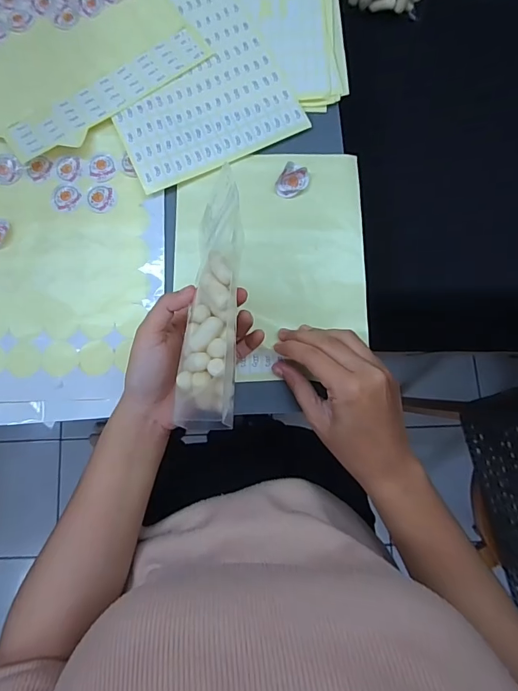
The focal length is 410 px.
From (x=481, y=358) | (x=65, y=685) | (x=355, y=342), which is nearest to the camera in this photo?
(x=65, y=685)

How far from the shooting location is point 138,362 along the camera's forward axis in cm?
28.4

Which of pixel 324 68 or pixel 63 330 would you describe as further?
pixel 324 68

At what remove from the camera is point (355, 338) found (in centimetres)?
32.2

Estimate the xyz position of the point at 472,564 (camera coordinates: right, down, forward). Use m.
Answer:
(0.145, 0.149, 0.323)

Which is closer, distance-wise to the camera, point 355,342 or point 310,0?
point 355,342

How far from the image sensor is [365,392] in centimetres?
29.5

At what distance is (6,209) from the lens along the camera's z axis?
1.127ft

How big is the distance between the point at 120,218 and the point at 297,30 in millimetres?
249

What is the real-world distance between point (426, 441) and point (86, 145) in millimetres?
1360

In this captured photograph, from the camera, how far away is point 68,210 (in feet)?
1.135

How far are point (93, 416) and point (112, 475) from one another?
0.183 feet

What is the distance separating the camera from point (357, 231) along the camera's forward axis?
14.46 inches

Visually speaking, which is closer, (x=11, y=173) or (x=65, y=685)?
(x=65, y=685)

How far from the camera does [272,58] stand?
0.373 m

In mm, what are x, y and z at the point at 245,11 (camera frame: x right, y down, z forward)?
(-13, -330, 379)

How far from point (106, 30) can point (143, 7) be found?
4.5cm

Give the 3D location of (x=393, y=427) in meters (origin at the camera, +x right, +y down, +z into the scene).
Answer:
(0.093, 0.055, 0.309)

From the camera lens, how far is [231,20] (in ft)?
1.239

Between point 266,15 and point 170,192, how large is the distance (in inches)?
8.04

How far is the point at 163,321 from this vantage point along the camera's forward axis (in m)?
0.285

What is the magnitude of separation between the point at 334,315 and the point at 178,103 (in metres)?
0.242

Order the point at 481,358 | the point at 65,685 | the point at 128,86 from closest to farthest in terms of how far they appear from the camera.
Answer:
the point at 65,685 < the point at 128,86 < the point at 481,358
